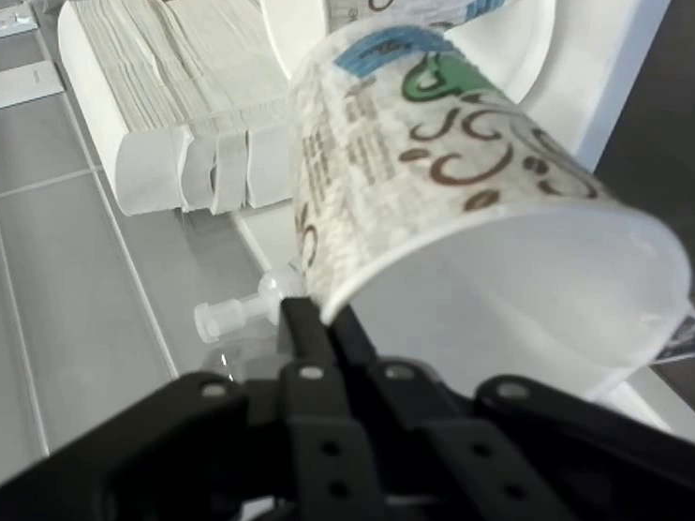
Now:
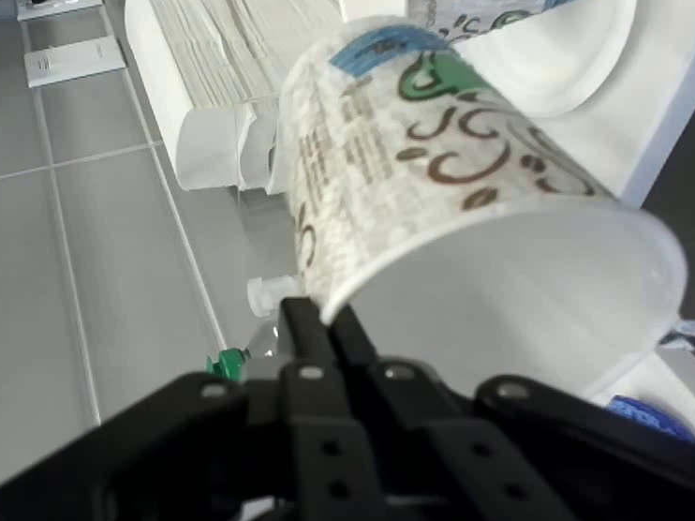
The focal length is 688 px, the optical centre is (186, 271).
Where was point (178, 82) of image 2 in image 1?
[112, 107]
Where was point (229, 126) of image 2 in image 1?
[168, 148]
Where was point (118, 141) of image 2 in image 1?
[58, 167]
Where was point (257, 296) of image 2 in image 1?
[204, 323]
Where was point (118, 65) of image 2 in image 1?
[56, 89]
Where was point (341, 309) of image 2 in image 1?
on the gripper
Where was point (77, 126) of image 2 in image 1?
[16, 154]
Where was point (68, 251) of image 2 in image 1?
[12, 285]
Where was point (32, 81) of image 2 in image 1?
out of view
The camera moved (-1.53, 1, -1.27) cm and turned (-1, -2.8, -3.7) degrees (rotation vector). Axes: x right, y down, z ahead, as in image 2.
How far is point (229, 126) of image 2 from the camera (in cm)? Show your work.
Same point in image 1: (168, 148)
Lens distortion: small
With the camera's turn undone = (168, 148) rotated by (1, 2.8, 3.7) degrees = (210, 136)
Disparity in x = 210 - 229 = -19 px
Pixels from centre = 210 - 186 = 24 px
Depth = (focal length × move right - pixels from centre × move ahead) / disparity = (688 × (-1.53) - 24 × (-1.27)) / (-19) = (-1052.64 - (-30.48)) / (-19) = -1022.16 / (-19) = 53.8 cm
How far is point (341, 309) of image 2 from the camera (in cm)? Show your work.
Same point in image 1: it moves with the camera, so can't triangulate
Depth by eye ≈ 15.5 cm
